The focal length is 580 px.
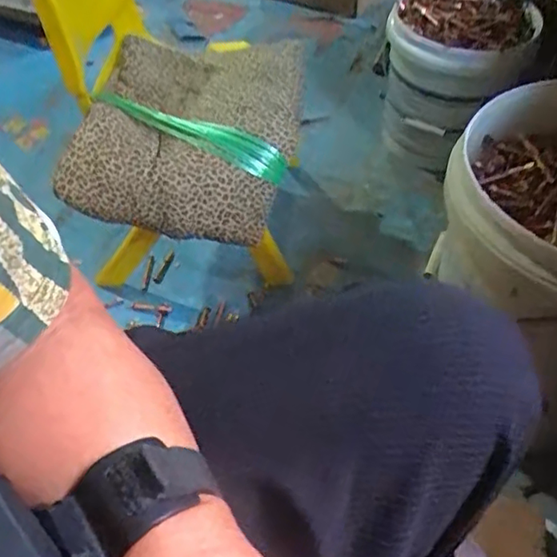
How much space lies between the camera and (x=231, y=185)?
2.304 ft

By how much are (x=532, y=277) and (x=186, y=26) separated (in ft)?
3.697

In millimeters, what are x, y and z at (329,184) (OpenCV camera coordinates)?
(89, -164, 1019)

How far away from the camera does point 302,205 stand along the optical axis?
39.82 inches

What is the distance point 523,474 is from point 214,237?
1.588 feet

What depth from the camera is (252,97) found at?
0.753m

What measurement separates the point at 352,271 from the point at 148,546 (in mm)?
740

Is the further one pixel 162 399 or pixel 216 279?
pixel 216 279

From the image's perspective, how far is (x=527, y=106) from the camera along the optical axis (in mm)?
619

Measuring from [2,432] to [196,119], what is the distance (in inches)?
21.92

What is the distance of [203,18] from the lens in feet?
4.503

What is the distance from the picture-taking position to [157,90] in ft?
2.711

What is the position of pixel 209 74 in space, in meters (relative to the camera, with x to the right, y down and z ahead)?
(-0.101, -0.299, 0.852)

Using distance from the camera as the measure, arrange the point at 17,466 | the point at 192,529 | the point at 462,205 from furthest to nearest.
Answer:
1. the point at 462,205
2. the point at 17,466
3. the point at 192,529

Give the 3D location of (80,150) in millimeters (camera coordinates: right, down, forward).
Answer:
(-242, -157, 713)

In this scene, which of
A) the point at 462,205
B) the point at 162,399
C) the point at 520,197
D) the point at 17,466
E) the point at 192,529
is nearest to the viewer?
the point at 192,529

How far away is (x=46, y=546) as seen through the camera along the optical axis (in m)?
0.212

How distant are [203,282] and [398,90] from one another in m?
0.474

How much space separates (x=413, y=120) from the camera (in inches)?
38.97

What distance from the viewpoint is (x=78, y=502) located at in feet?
0.749

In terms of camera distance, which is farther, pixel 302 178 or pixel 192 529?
pixel 302 178

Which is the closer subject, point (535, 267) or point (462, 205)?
point (535, 267)

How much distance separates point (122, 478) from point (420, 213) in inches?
34.58
